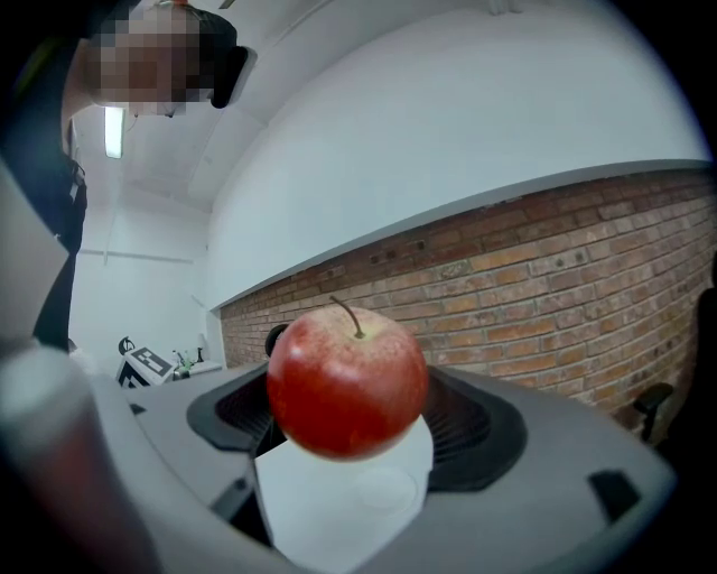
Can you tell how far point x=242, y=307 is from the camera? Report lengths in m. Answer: 1.392
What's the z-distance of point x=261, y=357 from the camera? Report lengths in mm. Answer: 1180
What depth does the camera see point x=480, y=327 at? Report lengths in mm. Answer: 444
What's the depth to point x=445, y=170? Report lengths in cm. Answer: 39.0
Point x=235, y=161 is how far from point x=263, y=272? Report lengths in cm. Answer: 163.8
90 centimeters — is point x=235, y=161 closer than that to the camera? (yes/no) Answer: No
